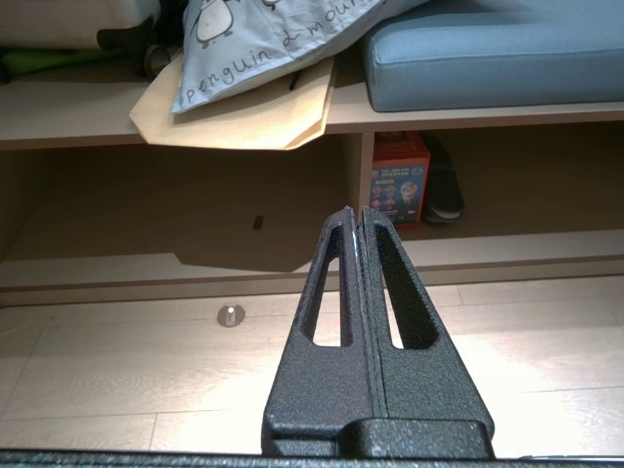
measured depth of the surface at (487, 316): 0.872m
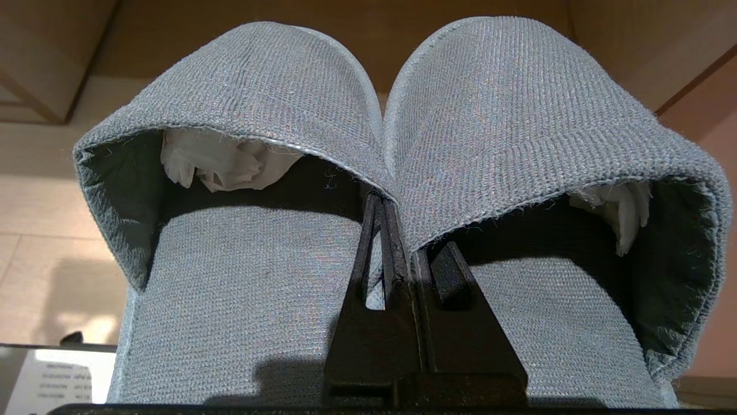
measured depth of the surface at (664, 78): 0.633m
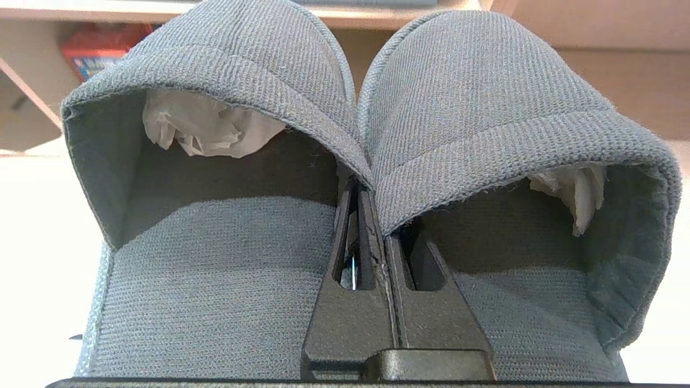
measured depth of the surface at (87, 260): 0.735m
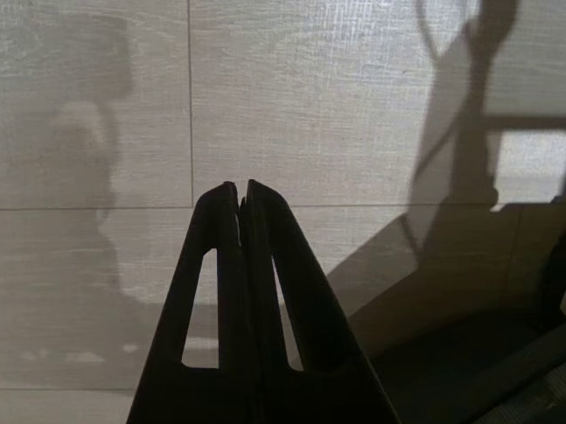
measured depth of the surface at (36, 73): 0.418m
